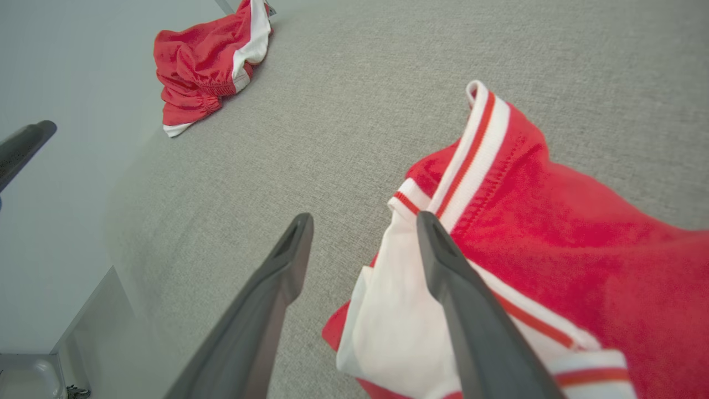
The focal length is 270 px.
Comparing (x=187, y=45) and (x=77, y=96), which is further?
(x=77, y=96)

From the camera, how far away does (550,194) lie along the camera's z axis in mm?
120

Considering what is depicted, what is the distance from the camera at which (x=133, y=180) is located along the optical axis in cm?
39.2

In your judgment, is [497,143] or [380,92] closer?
[497,143]

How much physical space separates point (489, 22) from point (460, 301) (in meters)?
0.247

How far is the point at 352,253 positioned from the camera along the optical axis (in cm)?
17.0

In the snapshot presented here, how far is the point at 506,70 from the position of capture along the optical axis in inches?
7.38

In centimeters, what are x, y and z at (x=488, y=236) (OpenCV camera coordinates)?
(5.8, 1.6, 11.8)

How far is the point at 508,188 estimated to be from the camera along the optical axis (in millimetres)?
119

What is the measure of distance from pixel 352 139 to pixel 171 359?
23.5cm

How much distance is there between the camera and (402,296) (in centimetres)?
11.2

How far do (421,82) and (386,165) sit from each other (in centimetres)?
7.9

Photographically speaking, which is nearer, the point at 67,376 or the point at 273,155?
the point at 273,155

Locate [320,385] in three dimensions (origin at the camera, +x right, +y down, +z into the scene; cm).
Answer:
(-1.9, 10.2, 14.8)

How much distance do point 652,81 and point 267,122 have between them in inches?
11.54

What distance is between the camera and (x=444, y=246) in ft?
0.283

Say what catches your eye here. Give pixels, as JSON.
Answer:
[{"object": "garment", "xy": [581, 233]}]

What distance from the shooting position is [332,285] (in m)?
0.168
